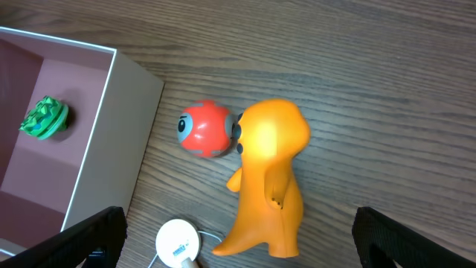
**In which direction, leftward or rightward from the camera, would a sideways sweep of the painted eye seen at (186, 121) bring it into contact with the green ribbed toy seen at (45, 120)?
A) rightward
B) leftward**
B)

**If the robot grabbed at the view's centre and missed the green ribbed toy seen at (45, 120), on which side of the green ribbed toy seen at (45, 120) did that attempt land, right or left?
A) right
B) left**
A)

